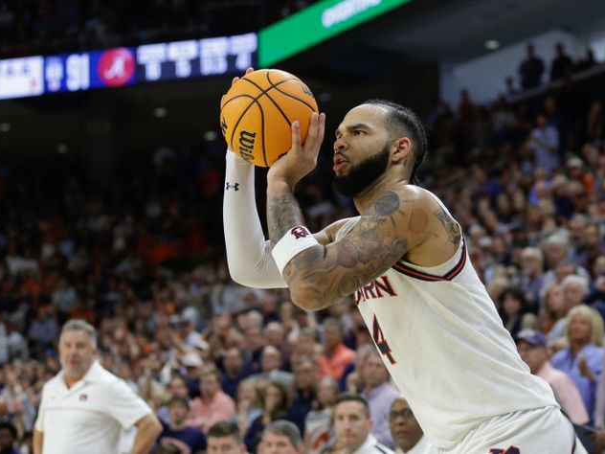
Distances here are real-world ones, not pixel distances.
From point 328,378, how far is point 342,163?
4971 millimetres

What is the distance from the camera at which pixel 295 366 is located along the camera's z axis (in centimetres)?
911

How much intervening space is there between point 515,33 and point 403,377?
1629cm

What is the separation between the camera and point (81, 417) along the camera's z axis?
6.28 metres

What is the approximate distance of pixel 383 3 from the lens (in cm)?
1630

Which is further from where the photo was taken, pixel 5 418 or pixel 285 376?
pixel 5 418

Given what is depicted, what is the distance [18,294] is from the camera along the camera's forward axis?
62.5 ft

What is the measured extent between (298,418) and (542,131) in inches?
306

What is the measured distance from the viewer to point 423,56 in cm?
2027

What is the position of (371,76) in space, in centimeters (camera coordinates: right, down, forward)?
(129, -280, 2015)

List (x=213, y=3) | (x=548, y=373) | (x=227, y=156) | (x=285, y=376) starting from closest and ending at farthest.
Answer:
(x=227, y=156) < (x=548, y=373) < (x=285, y=376) < (x=213, y=3)

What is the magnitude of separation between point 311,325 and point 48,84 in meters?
10.6

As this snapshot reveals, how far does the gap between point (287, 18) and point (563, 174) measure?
6.64 m

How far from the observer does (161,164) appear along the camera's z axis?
76.6 ft

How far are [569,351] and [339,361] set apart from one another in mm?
2477

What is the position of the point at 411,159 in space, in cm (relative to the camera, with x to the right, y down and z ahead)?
(35, -22, 348)

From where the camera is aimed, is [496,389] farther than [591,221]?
No

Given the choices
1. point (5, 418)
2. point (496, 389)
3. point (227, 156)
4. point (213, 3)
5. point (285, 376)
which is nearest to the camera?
point (496, 389)

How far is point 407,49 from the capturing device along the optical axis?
19692 mm

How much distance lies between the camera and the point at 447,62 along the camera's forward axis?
20.6 m

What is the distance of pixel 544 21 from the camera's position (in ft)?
60.0

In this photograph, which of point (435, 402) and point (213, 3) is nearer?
point (435, 402)

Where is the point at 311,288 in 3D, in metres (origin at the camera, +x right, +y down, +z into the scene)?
(0.03, 0.18, 3.13)
